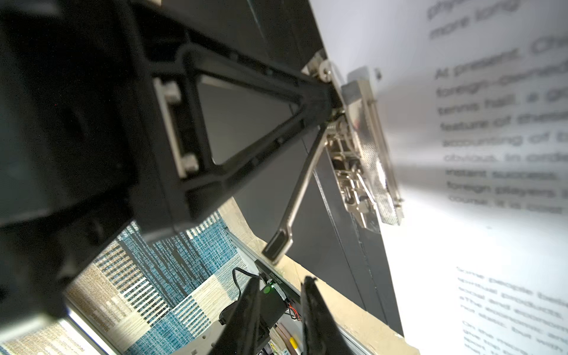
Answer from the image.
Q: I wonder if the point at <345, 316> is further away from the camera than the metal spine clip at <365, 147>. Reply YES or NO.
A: YES
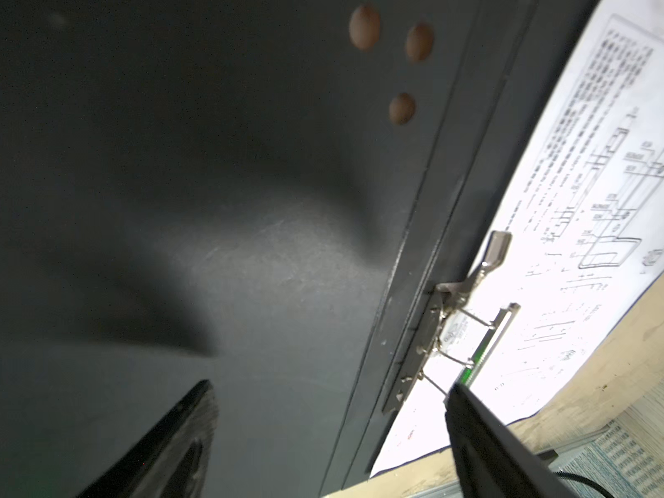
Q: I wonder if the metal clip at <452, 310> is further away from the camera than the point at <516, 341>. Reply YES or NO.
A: NO
